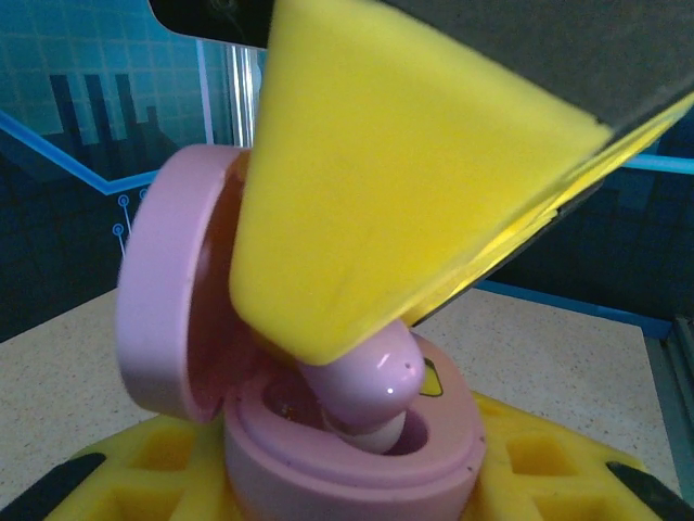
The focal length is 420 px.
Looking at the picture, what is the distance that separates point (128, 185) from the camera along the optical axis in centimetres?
62.0

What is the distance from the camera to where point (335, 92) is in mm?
39

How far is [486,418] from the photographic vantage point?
0.072 metres

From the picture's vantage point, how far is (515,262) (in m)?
0.661

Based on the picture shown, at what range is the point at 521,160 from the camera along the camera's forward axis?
3.6cm

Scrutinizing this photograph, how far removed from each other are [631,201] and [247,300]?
0.650 metres

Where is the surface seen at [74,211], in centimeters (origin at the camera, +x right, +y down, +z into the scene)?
(-36.3, -6.5, 55.7)

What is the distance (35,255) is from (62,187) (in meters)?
0.092

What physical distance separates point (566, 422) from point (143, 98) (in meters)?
0.677

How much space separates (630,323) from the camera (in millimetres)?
599

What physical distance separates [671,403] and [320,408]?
0.545 metres

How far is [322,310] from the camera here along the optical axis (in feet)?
0.150

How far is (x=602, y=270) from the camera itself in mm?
607

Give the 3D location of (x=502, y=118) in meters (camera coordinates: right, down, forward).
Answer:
(0.013, -0.012, 0.035)

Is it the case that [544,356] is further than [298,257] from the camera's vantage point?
Yes

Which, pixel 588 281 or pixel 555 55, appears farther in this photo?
pixel 588 281

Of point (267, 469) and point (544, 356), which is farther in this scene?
point (544, 356)

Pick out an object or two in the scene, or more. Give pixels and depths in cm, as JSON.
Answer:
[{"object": "earbud", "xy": [374, 380], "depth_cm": 4.9}]
